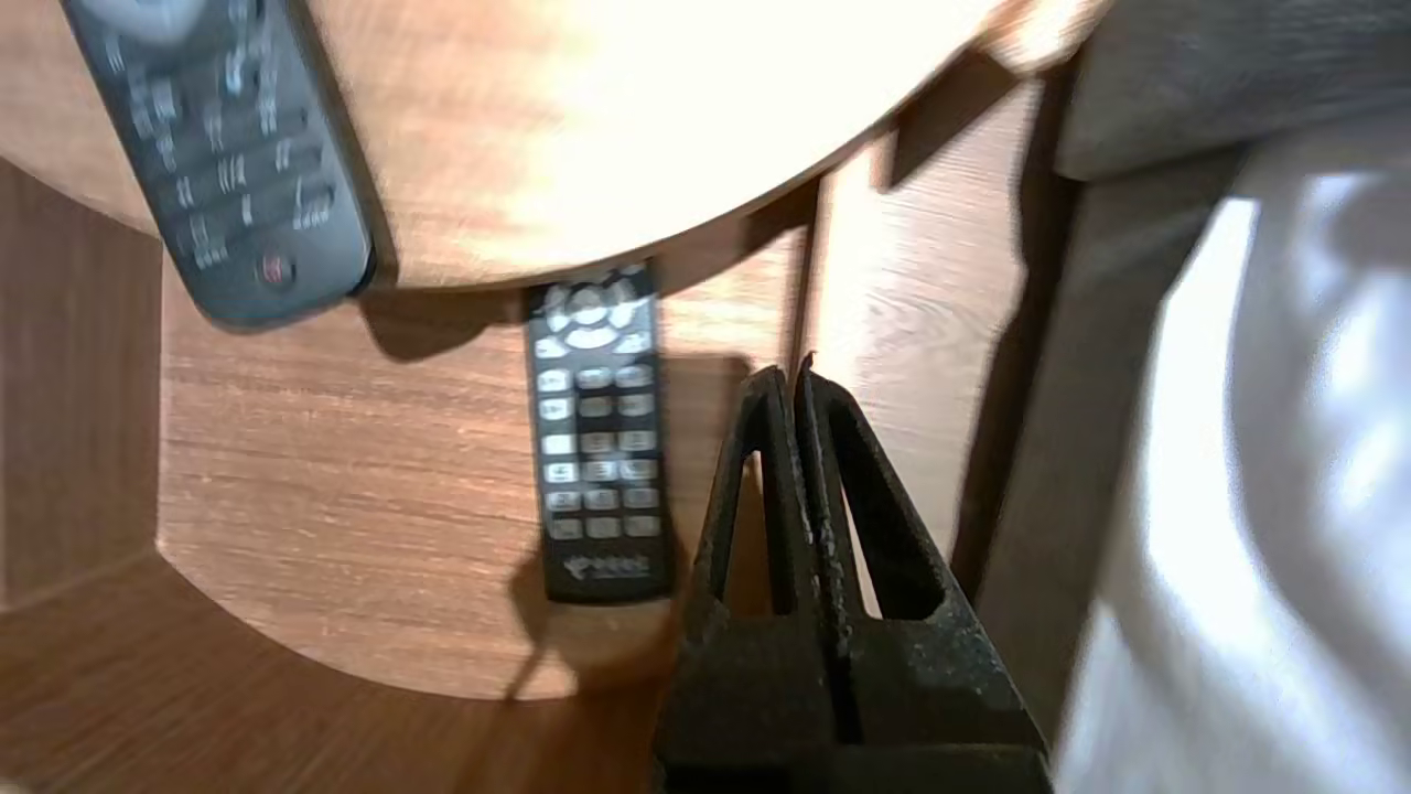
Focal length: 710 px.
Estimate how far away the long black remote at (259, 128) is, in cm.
15.7
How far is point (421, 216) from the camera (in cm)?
17.9
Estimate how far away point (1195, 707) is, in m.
0.390
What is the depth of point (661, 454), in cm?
28.0
